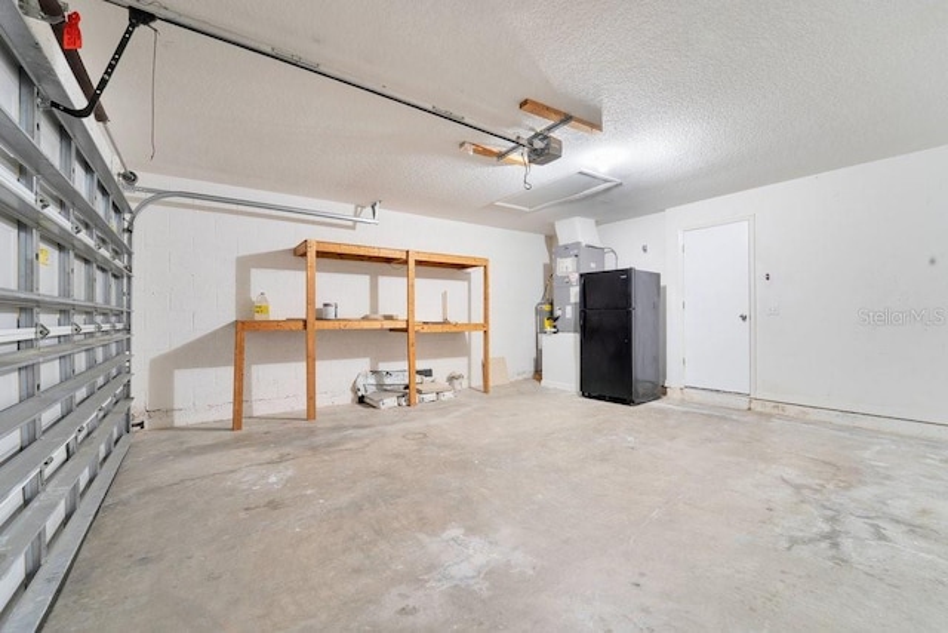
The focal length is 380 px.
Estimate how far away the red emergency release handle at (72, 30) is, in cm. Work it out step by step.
Edges: (71, 11), (73, 50)
Real size ~ 14.7 cm
Size in the image = sqrt((73 - 71)**2 + (50 - 11)**2) = 39 px
Distance = focal length * real size / size in the image = 380 * 14.7 / 39 = 143.2 cm
